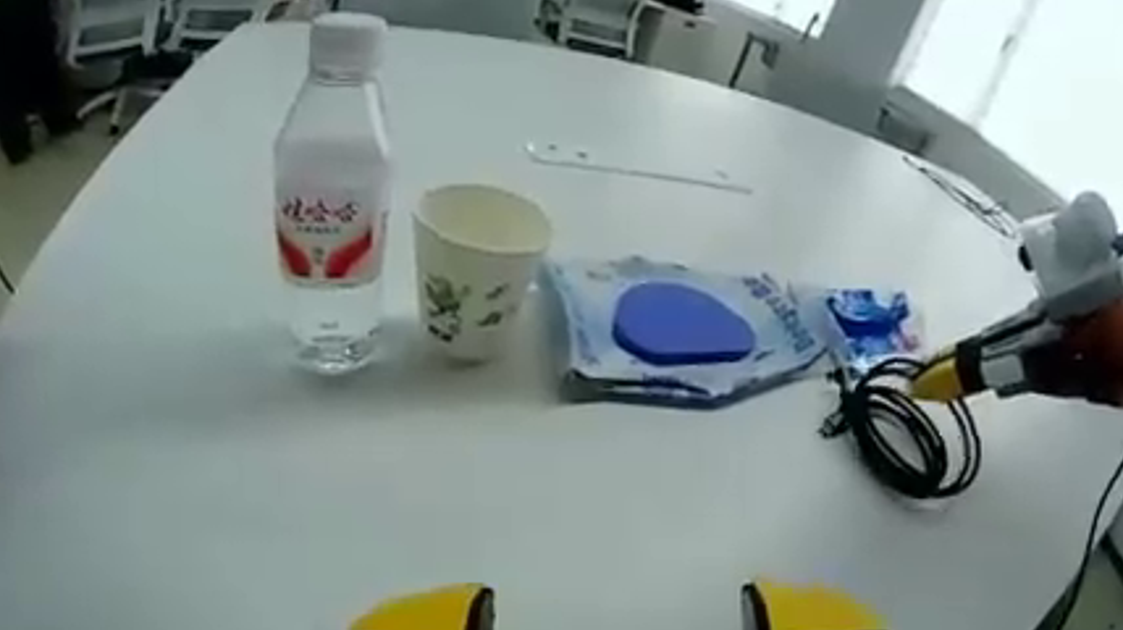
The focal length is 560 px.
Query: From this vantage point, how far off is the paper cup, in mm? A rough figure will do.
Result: ~275 mm
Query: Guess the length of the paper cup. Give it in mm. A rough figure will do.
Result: ~94 mm
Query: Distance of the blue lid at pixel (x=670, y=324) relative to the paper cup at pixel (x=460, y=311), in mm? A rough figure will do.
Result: ~151 mm
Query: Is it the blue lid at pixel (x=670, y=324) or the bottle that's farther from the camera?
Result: the blue lid
